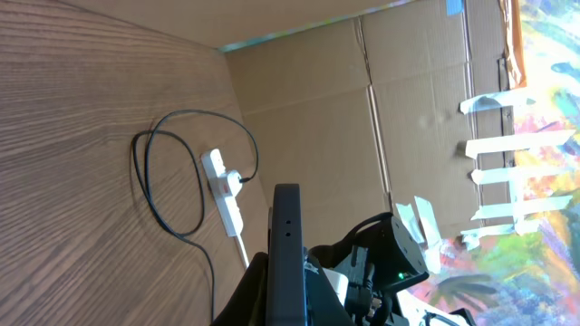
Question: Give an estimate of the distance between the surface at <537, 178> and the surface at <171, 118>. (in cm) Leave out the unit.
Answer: 115.9

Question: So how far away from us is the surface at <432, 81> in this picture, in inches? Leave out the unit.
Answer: 37.0

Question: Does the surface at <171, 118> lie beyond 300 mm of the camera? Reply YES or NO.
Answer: YES.

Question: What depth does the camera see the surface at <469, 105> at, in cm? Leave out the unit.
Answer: 94.8

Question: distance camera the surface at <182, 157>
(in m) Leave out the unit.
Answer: 0.559

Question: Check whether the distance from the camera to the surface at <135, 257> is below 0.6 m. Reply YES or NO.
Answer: YES.

